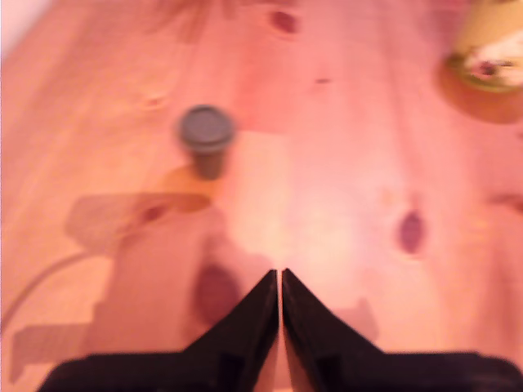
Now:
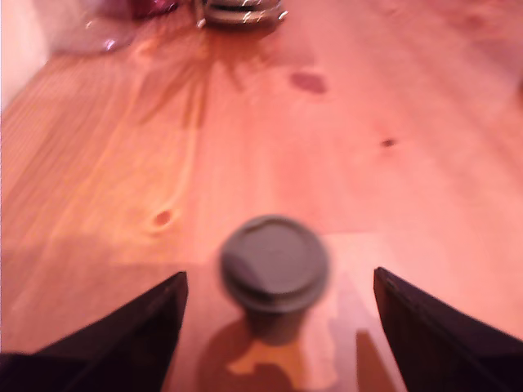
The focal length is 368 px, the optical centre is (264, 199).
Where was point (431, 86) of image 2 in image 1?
[377, 43]
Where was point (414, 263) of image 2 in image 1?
[301, 156]
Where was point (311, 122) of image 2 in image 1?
[274, 55]
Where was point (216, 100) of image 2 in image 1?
[208, 24]
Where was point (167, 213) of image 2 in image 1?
[158, 100]
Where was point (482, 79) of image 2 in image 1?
[419, 44]
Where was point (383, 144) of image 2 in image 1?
[318, 81]
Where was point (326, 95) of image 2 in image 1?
[295, 35]
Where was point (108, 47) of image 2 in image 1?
out of view
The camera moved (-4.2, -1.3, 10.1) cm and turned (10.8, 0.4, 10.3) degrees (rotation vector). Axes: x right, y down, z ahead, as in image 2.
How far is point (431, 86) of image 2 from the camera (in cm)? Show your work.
Same point in image 1: (377, 43)
Lens distortion: small
Corrected for the turn = (377, 43) rotated by (-10.8, -0.4, -10.3) degrees = (345, 104)
Disparity in x = 345 - 431 = -86 px
Pixels from centre = 345 - 264 = 81 px
Depth = (focal length * move right - pixels from centre * move ahead) / disparity = (368 * (-4.2) - 81 * 10.1) / (-86) = (-1545.6 - 818.1) / (-86) = -2363.7 / (-86) = 27.5 cm
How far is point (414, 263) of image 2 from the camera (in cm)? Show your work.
Same point in image 1: (301, 156)
Lens distortion: small
Corrected for the turn = (301, 156) rotated by (-10.8, -0.4, -10.3) degrees = (296, 220)
Disparity in x = 296 - 414 = -118 px
Pixels from centre = 296 - 264 = 32 px
Depth = (focal length * move right - pixels from centre * move ahead) / disparity = (368 * (-4.2) - 32 * 10.1) / (-118) = (-1545.6 - 323.2) / (-118) = -1868.8 / (-118) = 15.8 cm
